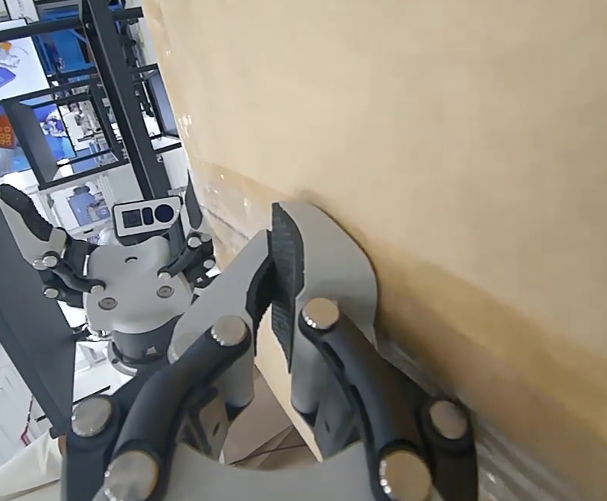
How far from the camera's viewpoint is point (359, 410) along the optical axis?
0.243 ft

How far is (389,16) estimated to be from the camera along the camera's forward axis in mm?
69

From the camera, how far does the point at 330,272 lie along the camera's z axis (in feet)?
0.318

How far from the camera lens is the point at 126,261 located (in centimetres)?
25.8

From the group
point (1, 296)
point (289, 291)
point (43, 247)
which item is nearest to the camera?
point (289, 291)

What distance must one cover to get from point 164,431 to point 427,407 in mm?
51

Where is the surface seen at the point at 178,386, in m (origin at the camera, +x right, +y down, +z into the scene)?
(-0.025, 0.027, 0.074)

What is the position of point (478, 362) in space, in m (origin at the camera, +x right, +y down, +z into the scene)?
(0.038, 0.025, 0.085)

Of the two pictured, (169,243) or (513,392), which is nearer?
(513,392)

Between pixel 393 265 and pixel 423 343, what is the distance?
0.022 metres

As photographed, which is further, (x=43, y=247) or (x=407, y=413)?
(x=43, y=247)

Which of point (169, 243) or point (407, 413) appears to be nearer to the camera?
point (407, 413)

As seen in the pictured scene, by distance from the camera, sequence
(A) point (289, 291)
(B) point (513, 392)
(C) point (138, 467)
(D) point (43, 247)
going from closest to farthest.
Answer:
(C) point (138, 467), (B) point (513, 392), (A) point (289, 291), (D) point (43, 247)

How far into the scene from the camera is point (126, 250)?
25.9 cm

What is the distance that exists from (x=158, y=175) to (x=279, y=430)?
53.6cm

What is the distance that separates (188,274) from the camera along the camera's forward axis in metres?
0.267

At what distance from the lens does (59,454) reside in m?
0.735

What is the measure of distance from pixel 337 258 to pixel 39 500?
0.978 metres

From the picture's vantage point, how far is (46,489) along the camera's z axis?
74.7 centimetres

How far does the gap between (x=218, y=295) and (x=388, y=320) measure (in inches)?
1.91

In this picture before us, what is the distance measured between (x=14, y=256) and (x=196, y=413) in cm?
82.9

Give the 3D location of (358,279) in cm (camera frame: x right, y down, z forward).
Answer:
(1.4, 0.9, 9.9)

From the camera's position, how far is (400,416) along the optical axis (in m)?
0.071
